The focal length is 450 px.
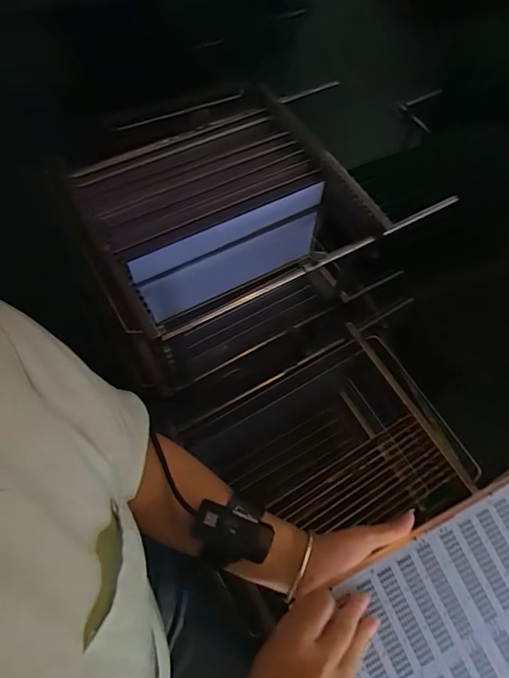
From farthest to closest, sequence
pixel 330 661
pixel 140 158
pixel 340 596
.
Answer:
1. pixel 140 158
2. pixel 340 596
3. pixel 330 661

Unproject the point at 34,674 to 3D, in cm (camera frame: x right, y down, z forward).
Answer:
(-11.0, 16.8, 22.7)

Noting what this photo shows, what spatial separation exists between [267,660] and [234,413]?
19.76 inches

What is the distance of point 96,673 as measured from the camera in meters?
0.256

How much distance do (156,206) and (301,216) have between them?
266mm

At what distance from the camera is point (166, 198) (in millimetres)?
739

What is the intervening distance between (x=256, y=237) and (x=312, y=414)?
1.534 feet

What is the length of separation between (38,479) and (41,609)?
0.065 m

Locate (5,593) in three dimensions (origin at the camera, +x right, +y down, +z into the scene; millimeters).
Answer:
(-122, 124, 221)

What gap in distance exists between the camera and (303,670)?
344 mm

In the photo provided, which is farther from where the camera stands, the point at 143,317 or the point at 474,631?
the point at 143,317

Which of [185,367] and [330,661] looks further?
[185,367]

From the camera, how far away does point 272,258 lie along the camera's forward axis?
0.877 metres

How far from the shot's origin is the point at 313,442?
1.064m

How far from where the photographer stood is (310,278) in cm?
95.0

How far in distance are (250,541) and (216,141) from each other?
657 millimetres

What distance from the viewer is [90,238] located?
68.0 centimetres

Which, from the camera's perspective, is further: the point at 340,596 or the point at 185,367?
the point at 185,367

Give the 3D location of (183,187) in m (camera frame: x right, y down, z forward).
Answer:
(-0.118, -0.251, 0.752)

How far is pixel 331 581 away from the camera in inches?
16.66

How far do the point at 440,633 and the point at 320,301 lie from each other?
636 mm

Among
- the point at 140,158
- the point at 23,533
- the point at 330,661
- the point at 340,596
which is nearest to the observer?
the point at 23,533

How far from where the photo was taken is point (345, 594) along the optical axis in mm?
424
